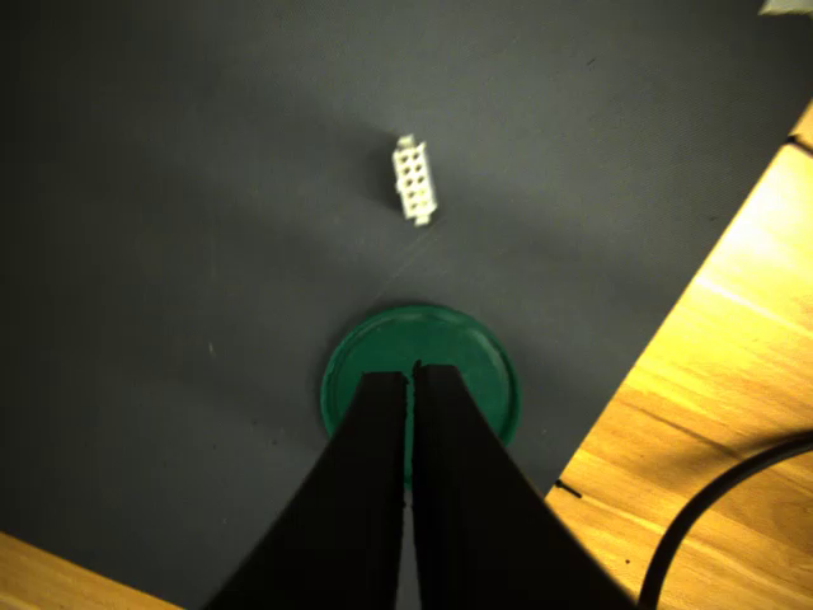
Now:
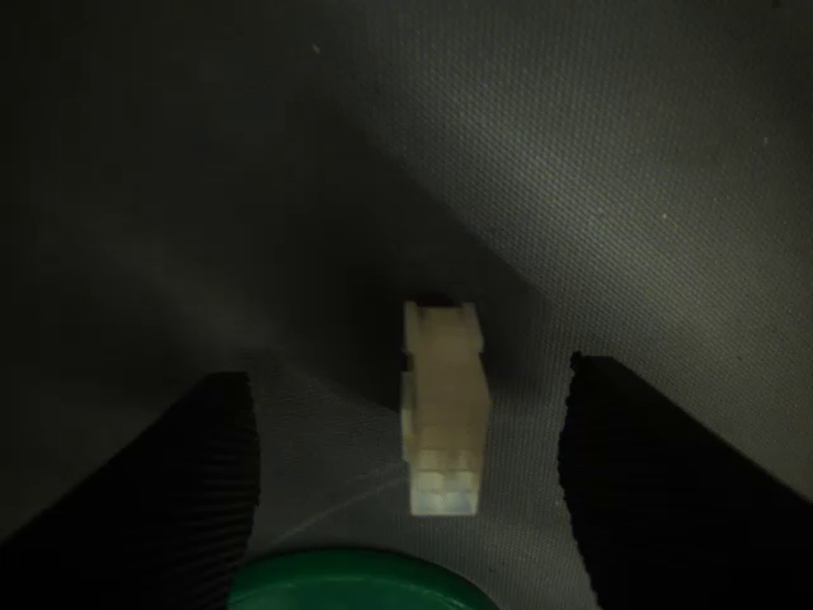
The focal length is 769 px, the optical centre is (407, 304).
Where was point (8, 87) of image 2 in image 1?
[171, 152]
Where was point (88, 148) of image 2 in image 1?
[206, 167]
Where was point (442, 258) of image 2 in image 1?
[364, 169]
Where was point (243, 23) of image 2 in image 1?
[251, 95]
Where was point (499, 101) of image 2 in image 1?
[360, 90]
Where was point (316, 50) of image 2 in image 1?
[282, 96]
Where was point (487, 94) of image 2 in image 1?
[354, 90]
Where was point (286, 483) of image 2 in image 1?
[334, 314]
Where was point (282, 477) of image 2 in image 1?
[331, 311]
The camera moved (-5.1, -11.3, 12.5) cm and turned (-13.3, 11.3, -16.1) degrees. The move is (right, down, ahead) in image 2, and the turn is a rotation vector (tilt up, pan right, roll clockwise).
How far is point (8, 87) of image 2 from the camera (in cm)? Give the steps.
In image 1: (171, 152)
Lens distortion: small
Corrected for the turn = (171, 152) rotated by (13.3, -11.3, 16.1) degrees = (53, -163)
Parallax in y = -163 - 87 = -250 px
Pixels from centre = -163 - 304 = -467 px
Depth = (focal length · move down - pixels from centre · move ahead) / parallax = (769 · (-11.3) - (-467) · 12.5) / (-250) = (-8689.7 - (-5837.5)) / (-250) = -2852.2 / (-250) = 11.4 cm
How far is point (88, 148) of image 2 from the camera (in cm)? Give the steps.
In image 1: (206, 167)
Lens distortion: small
Corrected for the turn = (206, 167) rotated by (13.3, -11.3, 16.1) degrees = (92, -129)
Parallax in y = -129 - 148 = -277 px
Pixels from centre = -129 - 304 = -433 px
Depth = (focal length · move down - pixels from centre · move ahead) / parallax = (769 · (-11.3) - (-433) · 12.5) / (-277) = (-8689.7 - (-5412.5)) / (-277) = -3277.2 / (-277) = 11.8 cm
